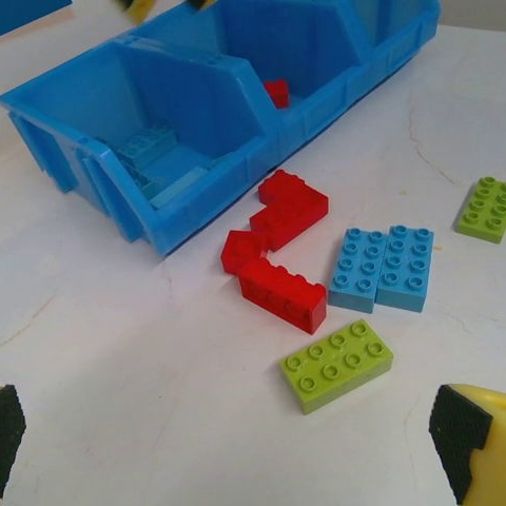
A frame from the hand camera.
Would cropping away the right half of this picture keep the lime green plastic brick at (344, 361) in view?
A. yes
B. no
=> B. no
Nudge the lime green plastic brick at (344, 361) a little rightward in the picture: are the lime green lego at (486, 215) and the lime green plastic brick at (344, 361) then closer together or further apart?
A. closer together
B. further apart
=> A. closer together
